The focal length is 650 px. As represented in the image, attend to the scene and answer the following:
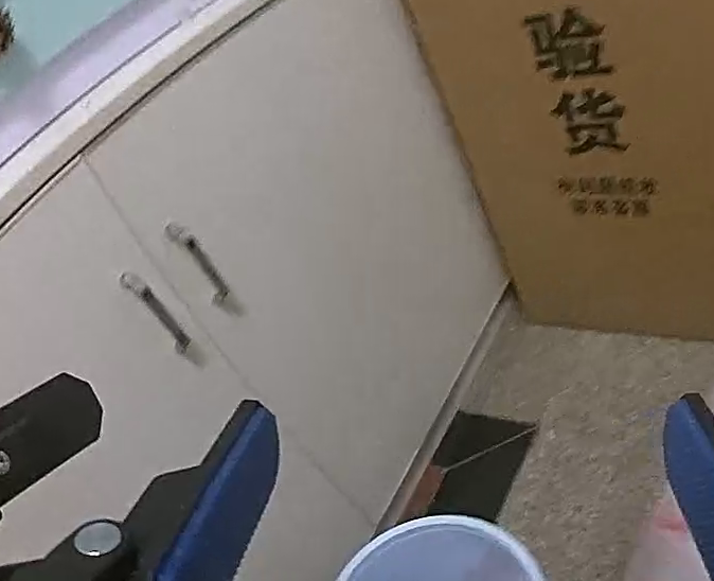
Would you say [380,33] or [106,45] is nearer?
[106,45]

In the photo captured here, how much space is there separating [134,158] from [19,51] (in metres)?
0.18

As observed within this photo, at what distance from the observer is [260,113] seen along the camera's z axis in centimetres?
70.8

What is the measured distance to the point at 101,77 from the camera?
66.2 cm

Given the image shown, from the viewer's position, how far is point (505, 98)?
86.5 cm

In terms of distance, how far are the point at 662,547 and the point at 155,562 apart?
14.4cm

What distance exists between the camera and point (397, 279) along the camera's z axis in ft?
3.07

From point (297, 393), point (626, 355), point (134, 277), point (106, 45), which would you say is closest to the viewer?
point (134, 277)

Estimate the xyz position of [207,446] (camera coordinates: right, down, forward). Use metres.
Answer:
(-0.167, 0.170, 0.691)

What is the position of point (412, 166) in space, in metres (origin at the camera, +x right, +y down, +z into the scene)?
(0.079, -0.178, 0.933)

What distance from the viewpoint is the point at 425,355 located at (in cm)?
100.2

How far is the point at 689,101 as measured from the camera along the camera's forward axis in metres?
0.72

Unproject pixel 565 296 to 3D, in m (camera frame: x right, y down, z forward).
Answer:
(0.361, 0.012, 1.100)

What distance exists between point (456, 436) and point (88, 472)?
2.227 feet

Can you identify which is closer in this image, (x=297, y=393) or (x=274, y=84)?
(x=274, y=84)

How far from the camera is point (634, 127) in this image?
0.79 metres

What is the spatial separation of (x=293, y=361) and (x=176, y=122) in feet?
1.03

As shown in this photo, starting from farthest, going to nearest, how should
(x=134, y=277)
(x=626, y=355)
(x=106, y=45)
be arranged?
(x=626, y=355) > (x=106, y=45) > (x=134, y=277)

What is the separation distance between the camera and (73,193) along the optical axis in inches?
21.54

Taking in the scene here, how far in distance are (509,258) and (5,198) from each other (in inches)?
32.62

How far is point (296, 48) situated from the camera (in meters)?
0.73

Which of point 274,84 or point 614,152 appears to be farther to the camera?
point 614,152

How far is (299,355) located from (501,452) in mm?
428
